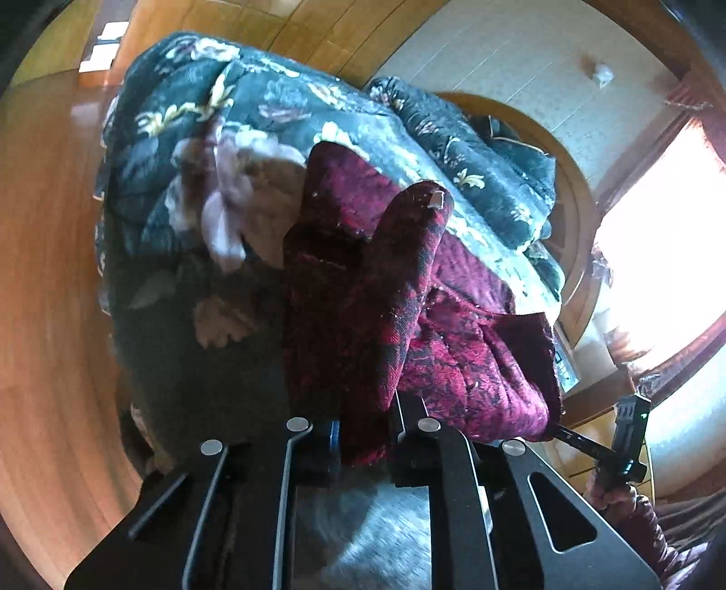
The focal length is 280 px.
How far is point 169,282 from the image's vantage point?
6.48 inches

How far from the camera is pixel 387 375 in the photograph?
11.1 centimetres

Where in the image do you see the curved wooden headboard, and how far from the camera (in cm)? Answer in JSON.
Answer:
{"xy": [572, 218], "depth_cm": 130.3}

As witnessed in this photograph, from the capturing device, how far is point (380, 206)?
0.952ft

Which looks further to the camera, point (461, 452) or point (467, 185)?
point (467, 185)

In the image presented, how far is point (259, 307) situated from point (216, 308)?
0.03 meters

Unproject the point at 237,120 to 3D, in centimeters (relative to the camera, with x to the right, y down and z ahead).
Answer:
(-18.3, -26.4, 31.3)

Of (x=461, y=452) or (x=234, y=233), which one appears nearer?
(x=461, y=452)

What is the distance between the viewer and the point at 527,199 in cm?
107.4

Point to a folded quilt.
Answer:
[477,150]

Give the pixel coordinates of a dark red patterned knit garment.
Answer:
(463,363)

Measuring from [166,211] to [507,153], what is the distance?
1588 mm

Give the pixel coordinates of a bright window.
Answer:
(658, 227)

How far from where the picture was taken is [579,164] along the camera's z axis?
1.20m

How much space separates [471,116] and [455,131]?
1.495 feet

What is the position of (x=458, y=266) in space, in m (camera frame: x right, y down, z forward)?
(0.124, -0.046, 0.346)

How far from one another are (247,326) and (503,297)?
0.38m

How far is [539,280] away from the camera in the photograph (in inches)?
41.93

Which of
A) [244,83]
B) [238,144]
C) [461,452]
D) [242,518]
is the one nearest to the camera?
[242,518]

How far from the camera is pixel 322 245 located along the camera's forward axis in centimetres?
22.4

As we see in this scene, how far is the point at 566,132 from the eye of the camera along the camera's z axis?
1.19m
